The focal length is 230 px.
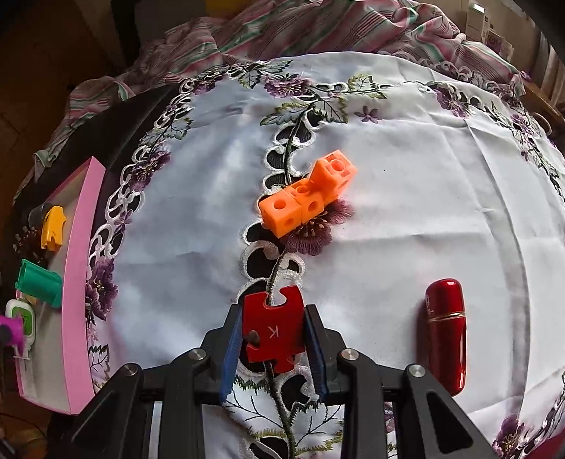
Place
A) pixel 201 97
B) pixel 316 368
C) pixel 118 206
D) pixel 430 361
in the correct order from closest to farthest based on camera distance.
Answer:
pixel 316 368
pixel 430 361
pixel 118 206
pixel 201 97

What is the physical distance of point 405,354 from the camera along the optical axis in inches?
4.43

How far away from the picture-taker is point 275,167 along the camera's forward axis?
196mm

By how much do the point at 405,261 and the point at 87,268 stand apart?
0.28m

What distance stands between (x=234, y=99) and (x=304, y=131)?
119 mm

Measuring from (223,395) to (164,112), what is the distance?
362mm

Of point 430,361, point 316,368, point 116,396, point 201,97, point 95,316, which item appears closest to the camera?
point 116,396

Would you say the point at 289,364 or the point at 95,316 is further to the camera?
the point at 95,316

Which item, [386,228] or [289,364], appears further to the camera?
[386,228]

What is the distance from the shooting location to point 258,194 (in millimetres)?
183

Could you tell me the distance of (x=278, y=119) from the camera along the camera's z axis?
226mm

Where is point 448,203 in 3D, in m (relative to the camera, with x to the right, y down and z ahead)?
(0.143, -0.026, 0.158)

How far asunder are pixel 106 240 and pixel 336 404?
0.24m

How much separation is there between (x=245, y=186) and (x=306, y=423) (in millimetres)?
180

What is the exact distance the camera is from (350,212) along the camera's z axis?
0.542ft

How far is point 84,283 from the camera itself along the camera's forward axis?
0.16 metres

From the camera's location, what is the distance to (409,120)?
0.21 meters

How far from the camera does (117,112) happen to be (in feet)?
1.23

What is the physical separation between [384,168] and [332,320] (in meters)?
0.14

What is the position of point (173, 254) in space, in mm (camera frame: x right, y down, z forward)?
(-85, 19, 164)

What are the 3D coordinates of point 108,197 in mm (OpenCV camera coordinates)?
(-206, -44, 213)

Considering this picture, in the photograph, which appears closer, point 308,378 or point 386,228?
point 308,378

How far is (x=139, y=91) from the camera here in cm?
50.8
